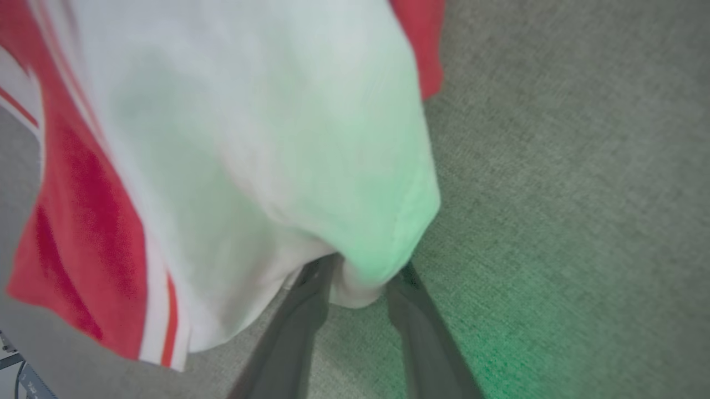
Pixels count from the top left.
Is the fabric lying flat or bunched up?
bunched up
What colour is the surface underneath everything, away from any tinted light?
grey
depth of the spot at (x=541, y=239)
8.5 centimetres
Compute the depth of the point at pixel (x=498, y=310) in camera coordinates.
8.7 centimetres
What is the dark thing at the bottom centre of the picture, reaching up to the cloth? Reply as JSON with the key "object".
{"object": "gripper fingers"}
What's the depth of the spot at (x=561, y=31) in this frame?
8.4 centimetres
Estimate depth: the spot at (x=559, y=306).
8.5 centimetres
